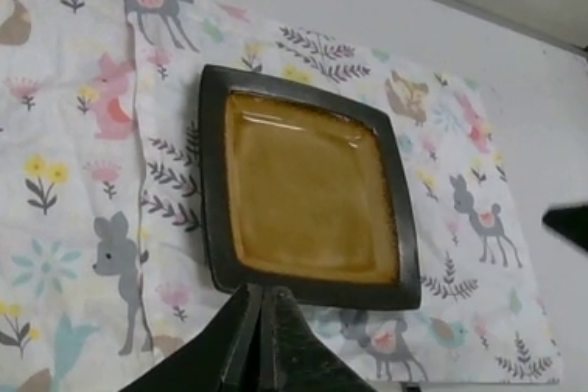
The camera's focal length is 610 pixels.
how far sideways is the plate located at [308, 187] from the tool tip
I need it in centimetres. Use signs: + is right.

2.7

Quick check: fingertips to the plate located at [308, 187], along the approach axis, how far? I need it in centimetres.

26.7

